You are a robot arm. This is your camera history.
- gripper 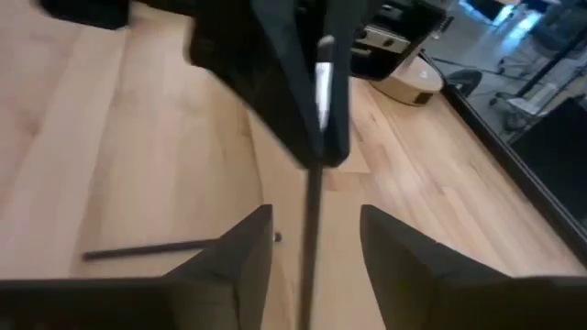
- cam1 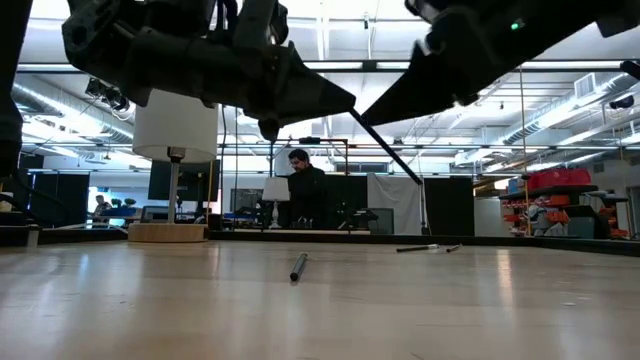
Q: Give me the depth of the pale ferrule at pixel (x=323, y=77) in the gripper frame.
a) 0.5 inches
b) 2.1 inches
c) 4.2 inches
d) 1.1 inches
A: c) 4.2 inches
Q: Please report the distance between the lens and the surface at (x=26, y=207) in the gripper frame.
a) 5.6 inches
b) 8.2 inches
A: b) 8.2 inches
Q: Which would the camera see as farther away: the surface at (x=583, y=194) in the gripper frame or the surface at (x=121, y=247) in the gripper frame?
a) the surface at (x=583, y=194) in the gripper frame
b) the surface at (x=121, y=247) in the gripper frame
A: a) the surface at (x=583, y=194) in the gripper frame
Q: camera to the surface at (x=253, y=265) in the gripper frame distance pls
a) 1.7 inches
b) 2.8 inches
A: b) 2.8 inches
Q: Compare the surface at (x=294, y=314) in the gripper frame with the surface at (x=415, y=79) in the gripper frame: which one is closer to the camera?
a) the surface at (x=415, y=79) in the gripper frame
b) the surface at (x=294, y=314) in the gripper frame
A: b) the surface at (x=294, y=314) in the gripper frame
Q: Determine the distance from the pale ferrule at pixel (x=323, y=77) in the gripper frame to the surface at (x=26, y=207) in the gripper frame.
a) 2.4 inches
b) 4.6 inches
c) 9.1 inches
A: c) 9.1 inches
